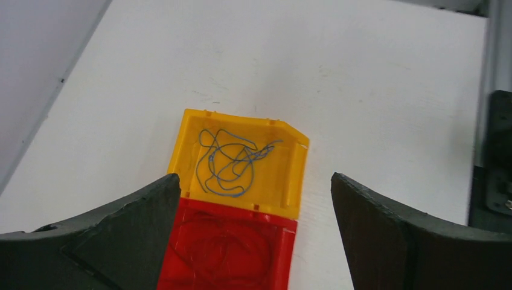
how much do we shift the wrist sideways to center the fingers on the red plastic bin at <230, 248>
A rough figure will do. left: 42 millimeters
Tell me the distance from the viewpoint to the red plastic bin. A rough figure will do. 379 millimeters
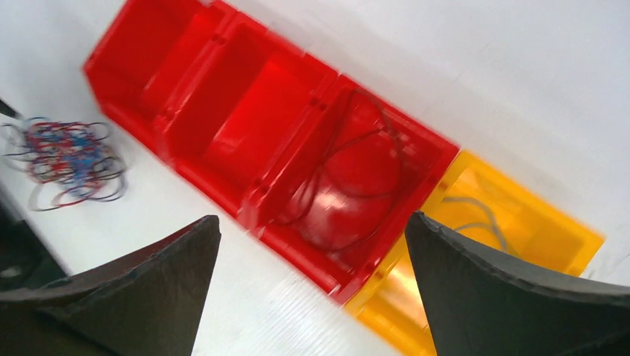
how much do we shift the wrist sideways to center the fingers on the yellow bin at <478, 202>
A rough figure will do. right: 164 millimeters
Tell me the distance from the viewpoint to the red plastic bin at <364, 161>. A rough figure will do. 346 millimeters
